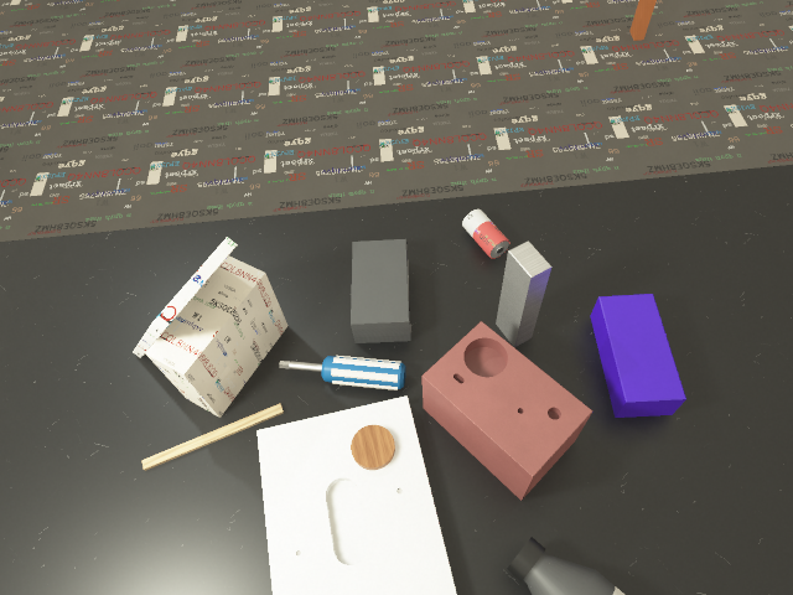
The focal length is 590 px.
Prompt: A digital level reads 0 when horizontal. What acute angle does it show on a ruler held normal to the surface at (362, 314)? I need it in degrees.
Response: 90 deg

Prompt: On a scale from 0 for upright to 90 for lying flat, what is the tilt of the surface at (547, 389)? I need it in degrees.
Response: 90 deg

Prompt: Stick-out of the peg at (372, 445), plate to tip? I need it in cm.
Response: 0.7 cm

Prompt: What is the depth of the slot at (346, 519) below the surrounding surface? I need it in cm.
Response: 0.9 cm

